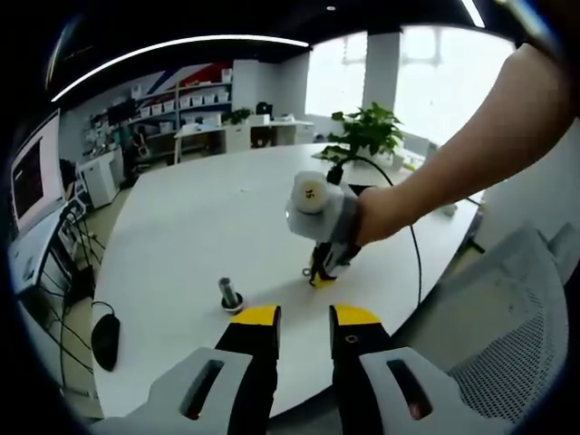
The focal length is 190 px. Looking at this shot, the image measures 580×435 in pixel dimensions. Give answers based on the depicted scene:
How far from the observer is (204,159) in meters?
0.965

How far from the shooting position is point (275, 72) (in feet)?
14.065

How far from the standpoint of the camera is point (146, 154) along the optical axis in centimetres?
314.1

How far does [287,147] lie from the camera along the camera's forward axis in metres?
1.234

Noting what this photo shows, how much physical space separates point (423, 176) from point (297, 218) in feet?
0.484

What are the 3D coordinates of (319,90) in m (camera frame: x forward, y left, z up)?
(3.352, -0.342, 2.754)

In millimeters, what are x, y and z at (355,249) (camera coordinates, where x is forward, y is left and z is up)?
(242, -68, -37)

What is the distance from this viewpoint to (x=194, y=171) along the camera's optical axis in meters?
0.799

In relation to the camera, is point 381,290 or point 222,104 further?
point 222,104

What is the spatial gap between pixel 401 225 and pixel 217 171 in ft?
2.644

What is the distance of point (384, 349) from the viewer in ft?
0.199

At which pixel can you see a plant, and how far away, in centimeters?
(367, 131), 84.5 centimeters

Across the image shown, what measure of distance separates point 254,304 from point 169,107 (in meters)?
5.495

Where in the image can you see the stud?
(229, 294)

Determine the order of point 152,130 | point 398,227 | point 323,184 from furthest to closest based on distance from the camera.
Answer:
point 152,130, point 398,227, point 323,184

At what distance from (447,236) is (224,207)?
0.692 meters

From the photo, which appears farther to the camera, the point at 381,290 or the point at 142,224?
the point at 142,224

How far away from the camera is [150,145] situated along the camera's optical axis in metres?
3.469

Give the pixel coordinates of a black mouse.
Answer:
(106, 340)

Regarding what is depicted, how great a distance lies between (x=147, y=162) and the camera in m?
3.285

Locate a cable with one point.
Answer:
(419,262)
